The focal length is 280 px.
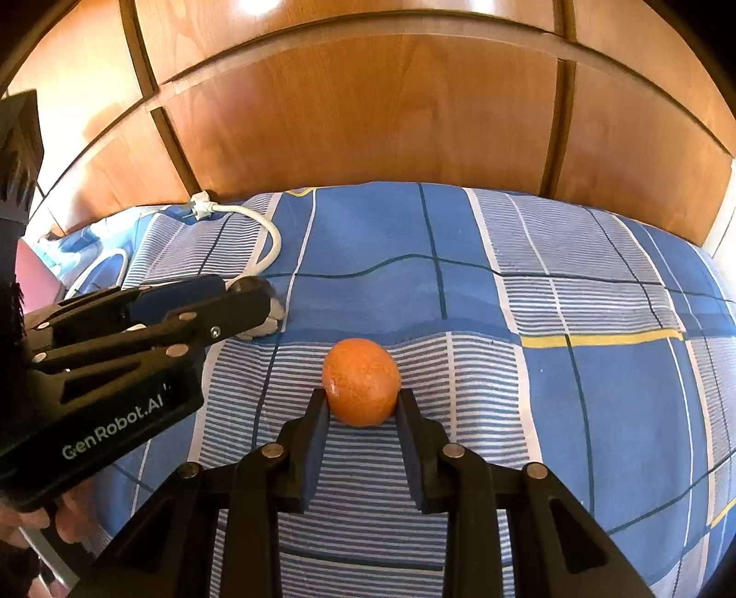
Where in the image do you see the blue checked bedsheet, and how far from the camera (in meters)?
[529, 258], 0.163 meters

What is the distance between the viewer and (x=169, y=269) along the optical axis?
0.196 meters

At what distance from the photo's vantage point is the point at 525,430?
10.6cm

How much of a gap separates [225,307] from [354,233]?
11.2cm

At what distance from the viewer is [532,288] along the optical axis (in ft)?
0.490

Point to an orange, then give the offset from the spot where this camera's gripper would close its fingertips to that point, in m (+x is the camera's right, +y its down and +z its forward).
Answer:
(360,387), offset (-0.002, -0.011, -0.023)

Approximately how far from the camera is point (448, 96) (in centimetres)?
17.1

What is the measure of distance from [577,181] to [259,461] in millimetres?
338

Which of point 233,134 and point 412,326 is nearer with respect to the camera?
point 412,326

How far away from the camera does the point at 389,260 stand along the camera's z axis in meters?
0.163

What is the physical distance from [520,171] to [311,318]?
237mm

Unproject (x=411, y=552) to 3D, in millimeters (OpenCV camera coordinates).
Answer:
(19, 90, 81)

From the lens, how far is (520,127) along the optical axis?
0.583ft

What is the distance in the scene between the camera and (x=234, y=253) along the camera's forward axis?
0.639 feet

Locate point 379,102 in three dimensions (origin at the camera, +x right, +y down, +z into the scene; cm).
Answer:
(1.5, -18.2, 18.4)

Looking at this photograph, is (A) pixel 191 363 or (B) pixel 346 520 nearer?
(A) pixel 191 363

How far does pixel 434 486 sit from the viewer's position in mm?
67

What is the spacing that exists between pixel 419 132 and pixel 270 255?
0.538ft

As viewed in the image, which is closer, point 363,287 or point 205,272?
point 363,287
